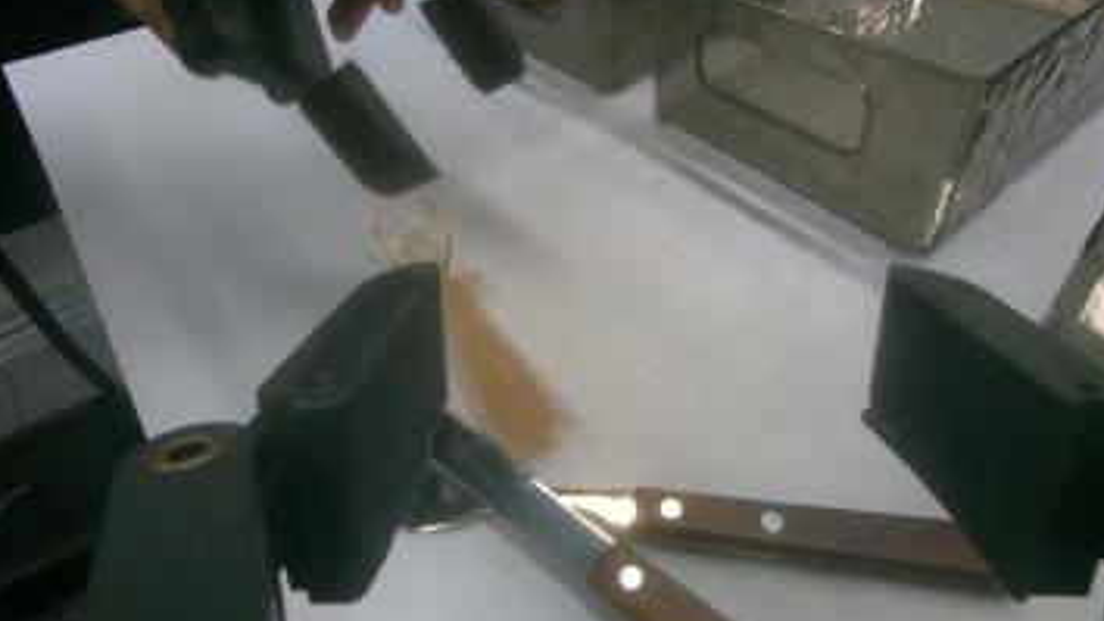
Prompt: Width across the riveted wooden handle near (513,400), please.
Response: 0.7 inches

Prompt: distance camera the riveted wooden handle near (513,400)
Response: 8.2 inches

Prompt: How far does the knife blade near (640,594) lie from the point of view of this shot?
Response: 6.5 inches

